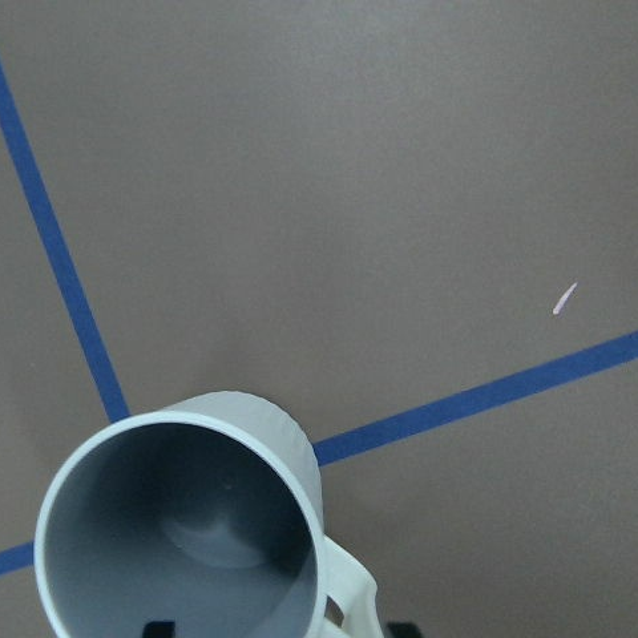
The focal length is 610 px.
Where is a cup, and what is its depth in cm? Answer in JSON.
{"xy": [181, 519], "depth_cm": 25.3}
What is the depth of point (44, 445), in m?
0.272
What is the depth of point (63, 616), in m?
0.174
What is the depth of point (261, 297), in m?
0.259
